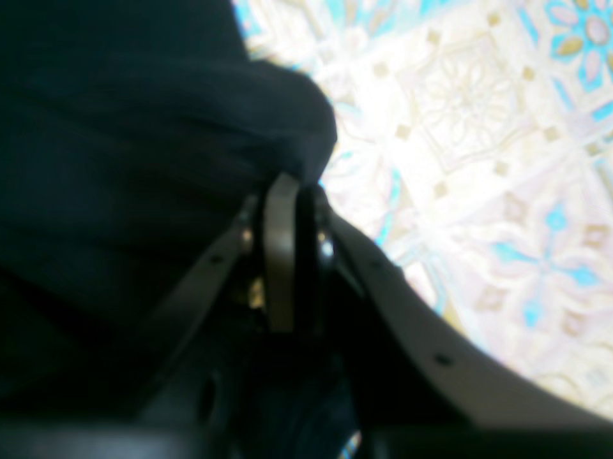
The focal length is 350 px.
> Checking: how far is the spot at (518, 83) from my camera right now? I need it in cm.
~18.4 cm
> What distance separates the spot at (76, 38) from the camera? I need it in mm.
~141 mm
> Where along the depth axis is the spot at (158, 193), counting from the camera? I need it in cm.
~14.2 cm
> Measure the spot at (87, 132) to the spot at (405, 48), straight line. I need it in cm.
~15.3 cm
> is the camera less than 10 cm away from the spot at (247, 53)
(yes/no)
no
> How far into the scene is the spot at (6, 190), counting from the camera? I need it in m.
~0.133 m
